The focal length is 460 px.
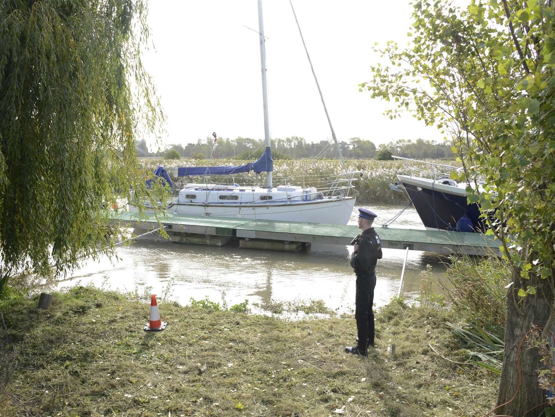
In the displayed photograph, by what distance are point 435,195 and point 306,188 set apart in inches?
230

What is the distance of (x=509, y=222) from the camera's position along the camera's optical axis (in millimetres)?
3276

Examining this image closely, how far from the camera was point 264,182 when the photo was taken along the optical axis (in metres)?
31.8

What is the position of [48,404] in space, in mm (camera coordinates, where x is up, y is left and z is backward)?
(-1888, 2212, -4383)

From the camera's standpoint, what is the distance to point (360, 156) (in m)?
64.2

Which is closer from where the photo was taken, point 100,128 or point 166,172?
point 100,128

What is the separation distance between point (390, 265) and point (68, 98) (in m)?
10.8

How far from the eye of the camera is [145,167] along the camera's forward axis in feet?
26.0

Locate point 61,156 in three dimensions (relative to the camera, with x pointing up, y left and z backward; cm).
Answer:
(67, 281, -590)

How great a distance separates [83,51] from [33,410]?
4415 mm

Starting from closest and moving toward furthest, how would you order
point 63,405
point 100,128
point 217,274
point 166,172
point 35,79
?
point 63,405, point 35,79, point 100,128, point 217,274, point 166,172

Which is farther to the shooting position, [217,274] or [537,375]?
[217,274]

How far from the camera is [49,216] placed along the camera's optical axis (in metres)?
6.28

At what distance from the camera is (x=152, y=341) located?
243 inches

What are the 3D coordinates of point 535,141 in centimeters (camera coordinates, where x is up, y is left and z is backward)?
(39, -150, -271)

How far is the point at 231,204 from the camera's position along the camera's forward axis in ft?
66.2

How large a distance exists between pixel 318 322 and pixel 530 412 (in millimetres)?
3736

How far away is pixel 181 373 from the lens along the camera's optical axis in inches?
207

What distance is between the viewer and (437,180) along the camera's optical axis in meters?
17.1

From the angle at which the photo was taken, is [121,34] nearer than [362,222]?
No

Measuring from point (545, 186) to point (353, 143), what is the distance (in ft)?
215

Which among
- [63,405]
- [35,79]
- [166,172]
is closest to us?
[63,405]

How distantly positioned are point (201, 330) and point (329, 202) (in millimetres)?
12880
